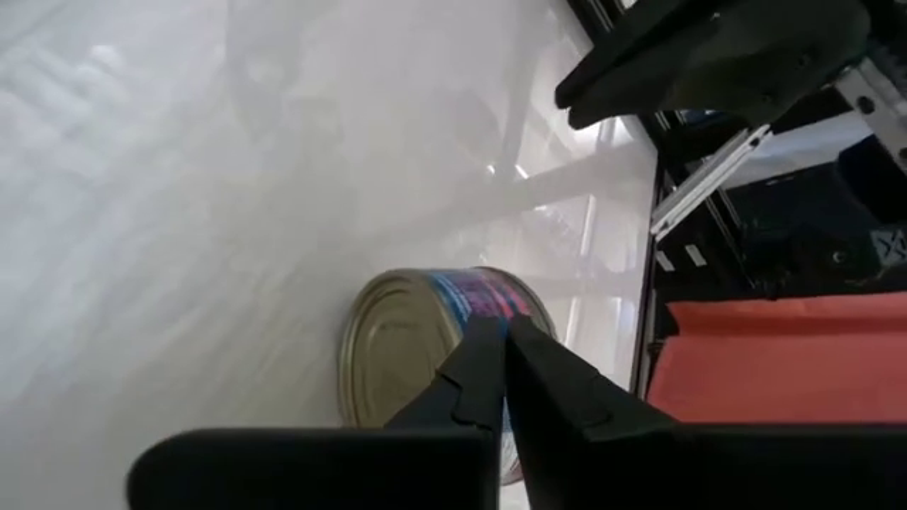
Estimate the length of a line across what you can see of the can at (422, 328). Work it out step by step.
Physical size ≈ 8.1 cm
Edges: (339, 371), (518, 280)
Size in pixels = √((518 − 339)² + (371 − 280)²) = 201 px
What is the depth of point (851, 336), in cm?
151.0
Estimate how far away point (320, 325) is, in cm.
18.8
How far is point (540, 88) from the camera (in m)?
0.349
